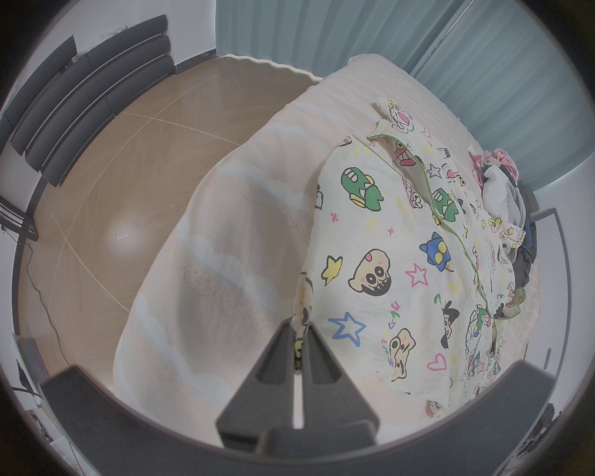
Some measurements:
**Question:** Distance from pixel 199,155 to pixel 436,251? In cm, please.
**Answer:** 82.8 cm

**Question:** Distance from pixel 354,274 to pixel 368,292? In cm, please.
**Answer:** 1.7 cm

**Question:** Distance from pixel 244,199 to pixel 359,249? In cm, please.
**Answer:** 9.9 cm

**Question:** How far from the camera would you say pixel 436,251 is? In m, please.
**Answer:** 0.144 m

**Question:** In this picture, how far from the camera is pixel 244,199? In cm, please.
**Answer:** 12.6 cm

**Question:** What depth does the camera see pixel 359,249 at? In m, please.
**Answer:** 0.114 m

